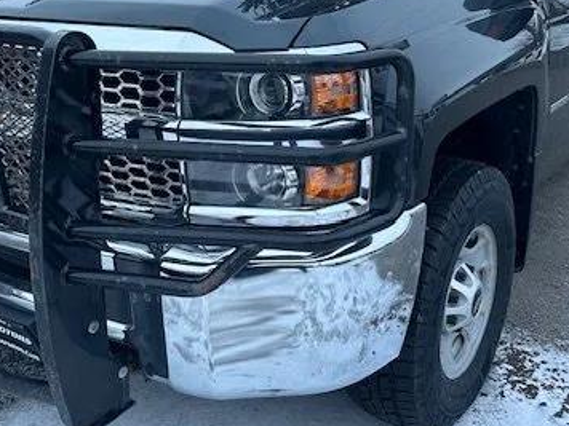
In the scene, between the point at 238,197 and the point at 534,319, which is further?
the point at 534,319

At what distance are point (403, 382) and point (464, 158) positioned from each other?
0.76 metres

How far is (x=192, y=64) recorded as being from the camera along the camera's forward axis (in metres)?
1.68

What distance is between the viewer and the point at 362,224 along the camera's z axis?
1.88m

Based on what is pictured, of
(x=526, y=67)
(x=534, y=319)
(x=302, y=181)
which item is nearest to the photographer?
(x=302, y=181)

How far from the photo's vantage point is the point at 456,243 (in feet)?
7.53

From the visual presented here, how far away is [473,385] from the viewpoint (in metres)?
2.70

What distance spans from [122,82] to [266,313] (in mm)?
640

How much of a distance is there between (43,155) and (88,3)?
49 centimetres

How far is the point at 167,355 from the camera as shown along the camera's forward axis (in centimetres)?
200

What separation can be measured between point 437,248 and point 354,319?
397 millimetres

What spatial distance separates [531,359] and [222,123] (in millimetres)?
1792

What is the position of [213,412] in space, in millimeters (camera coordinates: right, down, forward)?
(-241, 669, 2761)

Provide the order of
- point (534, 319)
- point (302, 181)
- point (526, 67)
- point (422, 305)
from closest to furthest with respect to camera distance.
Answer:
point (302, 181) < point (422, 305) < point (526, 67) < point (534, 319)

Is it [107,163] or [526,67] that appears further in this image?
[526,67]

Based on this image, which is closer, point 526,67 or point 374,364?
point 374,364

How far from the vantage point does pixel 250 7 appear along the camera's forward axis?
6.27ft

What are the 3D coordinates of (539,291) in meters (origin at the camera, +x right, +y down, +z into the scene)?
(1.11, 0.34, 3.62)

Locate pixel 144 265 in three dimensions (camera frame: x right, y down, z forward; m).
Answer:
(-0.33, 0.12, 1.91)

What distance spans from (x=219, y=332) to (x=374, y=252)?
411 mm

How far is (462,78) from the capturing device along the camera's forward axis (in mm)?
2215

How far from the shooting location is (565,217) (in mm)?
4485

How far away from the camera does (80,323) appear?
76.7 inches
